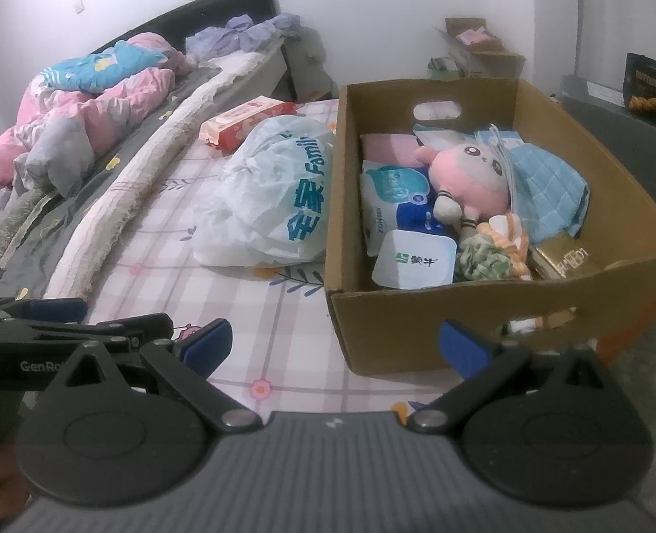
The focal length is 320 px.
pixel 70,371 camera distance (meters)	0.06
depth at pixel 527,118 (meters)	0.38
pixel 582,83 distance to camera (meters)	0.77
pixel 582,83 ↔ pixel 70,371 distance (meters)	1.41
sensor-to-pixel 538,229 distance (meters)	0.31
distance between pixel 508,237 and pixel 538,229 (meters)	0.07
lens-to-pixel 238,41 distance (meters)	1.34
more distant of pixel 227,15 / pixel 508,237	pixel 227,15
